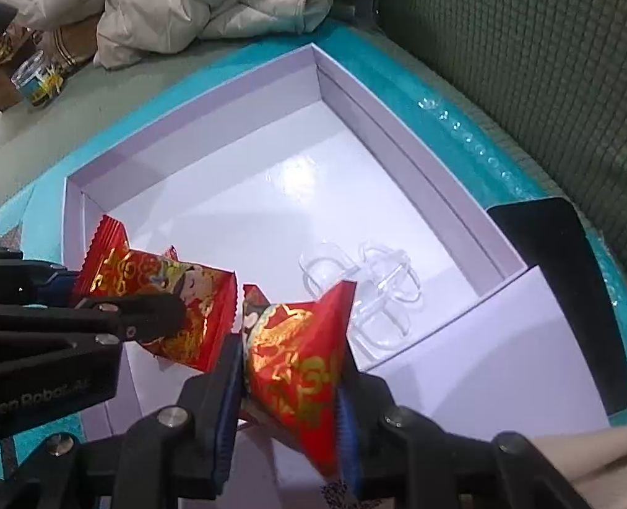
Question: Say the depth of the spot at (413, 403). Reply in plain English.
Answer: In camera coordinates, the spot at (413, 403) has a depth of 13.3 cm.

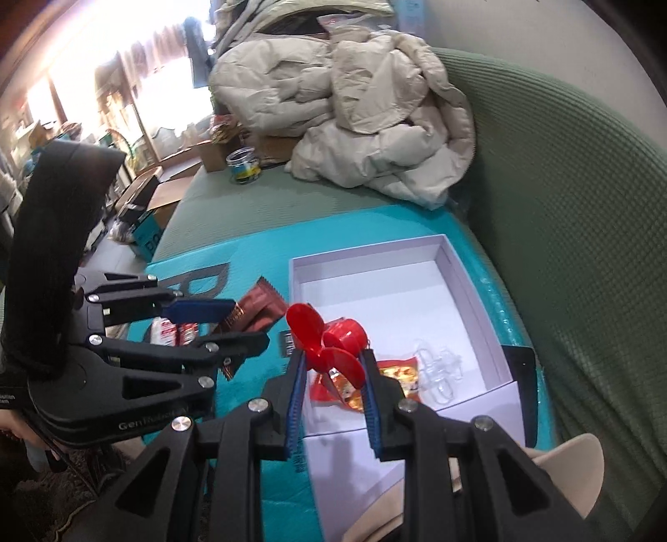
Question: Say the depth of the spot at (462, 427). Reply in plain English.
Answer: In camera coordinates, the spot at (462, 427) has a depth of 6.9 cm.

